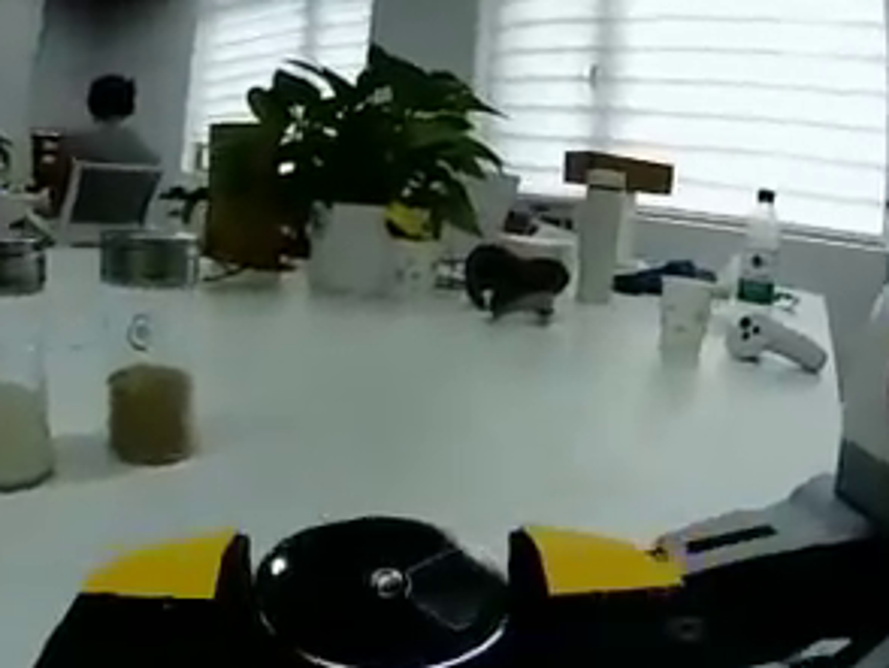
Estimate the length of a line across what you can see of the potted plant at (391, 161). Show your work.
Real size ~ 30.0 cm
Edge pixels: (281, 192), (476, 138)
Apparent size = sqrt((476 - 281)**2 + (192 - 138)**2) = 202 px
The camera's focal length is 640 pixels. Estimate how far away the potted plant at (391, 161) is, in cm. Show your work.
Distance = focal length * real size / apparent size = 640 * 30.0 / 202 = 95.0 cm
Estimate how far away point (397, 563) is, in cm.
9.7
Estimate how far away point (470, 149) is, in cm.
91.2
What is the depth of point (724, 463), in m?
0.37
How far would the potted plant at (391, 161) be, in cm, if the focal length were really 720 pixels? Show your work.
Distance = focal length * real size / apparent size = 720 * 30.0 / 202 = 106.9 cm
